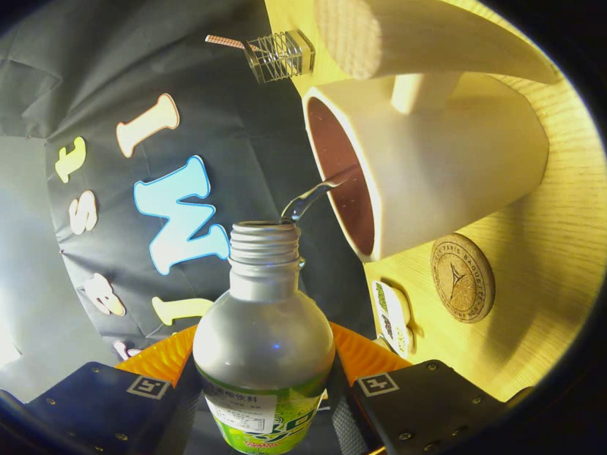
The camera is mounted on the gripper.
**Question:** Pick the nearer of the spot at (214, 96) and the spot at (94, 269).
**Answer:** the spot at (214, 96)

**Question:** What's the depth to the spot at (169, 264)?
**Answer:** 0.670 m

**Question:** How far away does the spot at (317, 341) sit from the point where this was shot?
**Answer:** 0.091 m

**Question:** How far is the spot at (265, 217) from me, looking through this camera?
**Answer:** 0.637 m

